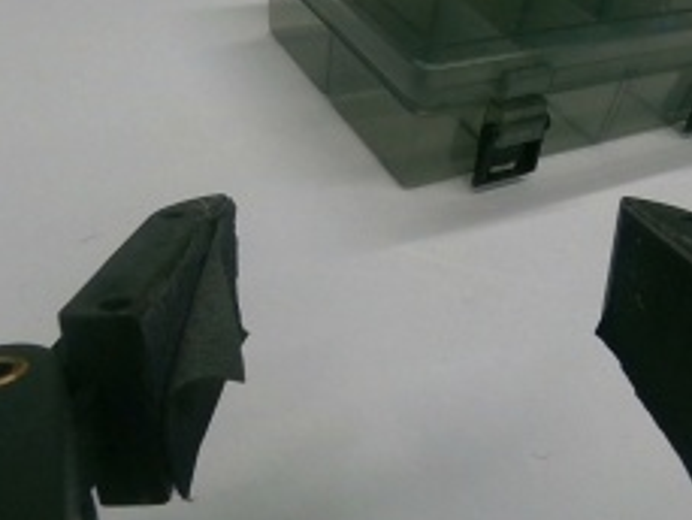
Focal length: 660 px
Question: Depth estimate for the spot at (312,137), please. Use centimetres. No need to be exact. Just the number.
Answer: 25

Question: Depth estimate for the spot at (297,261), please. Use centimetres. No need to be exact. Just the number.
Answer: 20

Question: Depth estimate for the spot at (95,445), please. Use centimetres. No need to be exact. Just the number.
Answer: 8

